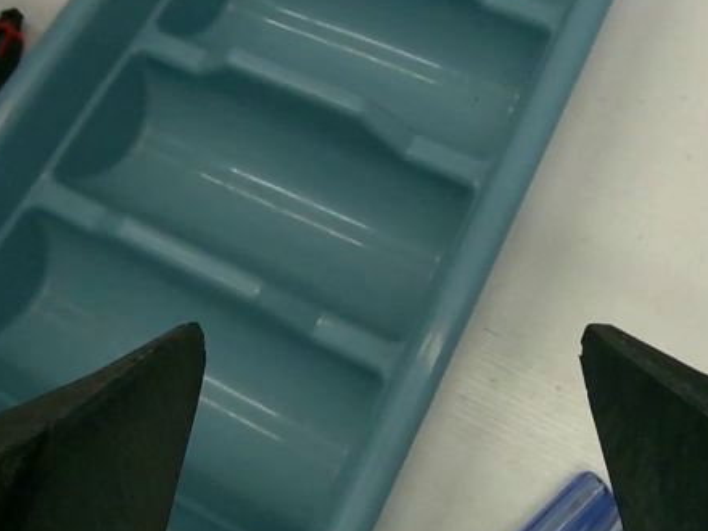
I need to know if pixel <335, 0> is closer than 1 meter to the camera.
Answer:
Yes
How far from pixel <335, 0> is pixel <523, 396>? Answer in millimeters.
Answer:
My estimate is 298 millimeters.
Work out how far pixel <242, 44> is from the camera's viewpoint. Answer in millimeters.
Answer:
458 millimeters or so.
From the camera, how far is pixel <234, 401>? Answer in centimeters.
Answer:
Pixel <234, 401> sits about 38.2 centimeters away.
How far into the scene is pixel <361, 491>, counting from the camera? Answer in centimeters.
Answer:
I'd estimate 28.4 centimeters.
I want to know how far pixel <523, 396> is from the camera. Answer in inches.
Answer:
Its depth is about 14.6 inches.
